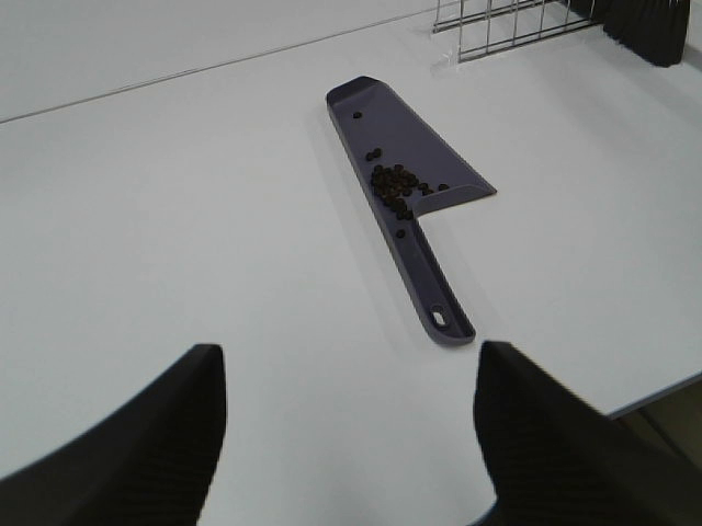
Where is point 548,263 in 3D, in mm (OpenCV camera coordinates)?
(166, 20, 452)

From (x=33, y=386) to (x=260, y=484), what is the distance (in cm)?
19.7

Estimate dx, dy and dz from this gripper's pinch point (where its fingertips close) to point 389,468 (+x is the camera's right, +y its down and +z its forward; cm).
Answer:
(2.7, 11.8, 23.3)

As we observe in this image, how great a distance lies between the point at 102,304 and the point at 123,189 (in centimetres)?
14.2

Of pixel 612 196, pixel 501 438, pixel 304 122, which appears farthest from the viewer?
pixel 304 122

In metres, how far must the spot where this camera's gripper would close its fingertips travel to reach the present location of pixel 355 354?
0.295

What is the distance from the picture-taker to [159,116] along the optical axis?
63.1cm

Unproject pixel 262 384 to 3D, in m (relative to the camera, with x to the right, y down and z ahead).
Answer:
(-0.064, 0.107, 0.400)

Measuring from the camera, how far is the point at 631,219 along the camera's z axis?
1.560ft

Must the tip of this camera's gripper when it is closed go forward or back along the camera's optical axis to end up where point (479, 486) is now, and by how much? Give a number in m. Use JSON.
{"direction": "forward", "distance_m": 0.223}

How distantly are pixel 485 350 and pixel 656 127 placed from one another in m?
0.538

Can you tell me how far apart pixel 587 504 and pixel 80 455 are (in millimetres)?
68

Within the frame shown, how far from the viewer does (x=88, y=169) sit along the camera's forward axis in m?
0.579

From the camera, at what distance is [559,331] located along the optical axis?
410 mm

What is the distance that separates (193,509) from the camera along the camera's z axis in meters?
0.100

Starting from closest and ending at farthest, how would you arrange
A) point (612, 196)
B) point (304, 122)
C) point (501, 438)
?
point (501, 438), point (612, 196), point (304, 122)

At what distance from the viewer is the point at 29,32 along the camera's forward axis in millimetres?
790

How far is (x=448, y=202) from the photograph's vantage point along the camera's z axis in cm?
50.4

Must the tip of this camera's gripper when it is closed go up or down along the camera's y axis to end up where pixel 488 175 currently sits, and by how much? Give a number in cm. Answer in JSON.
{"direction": "up", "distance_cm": 9.3}

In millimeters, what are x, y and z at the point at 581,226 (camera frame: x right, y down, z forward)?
(203, -11, 475)

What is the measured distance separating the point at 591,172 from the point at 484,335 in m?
0.215

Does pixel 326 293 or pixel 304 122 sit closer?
pixel 326 293

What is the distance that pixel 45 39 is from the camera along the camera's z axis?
2.530 ft

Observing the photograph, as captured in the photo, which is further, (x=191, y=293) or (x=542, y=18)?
(x=542, y=18)

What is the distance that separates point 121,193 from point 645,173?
509 mm

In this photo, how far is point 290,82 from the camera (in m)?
0.658

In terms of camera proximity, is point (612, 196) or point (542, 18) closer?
point (612, 196)
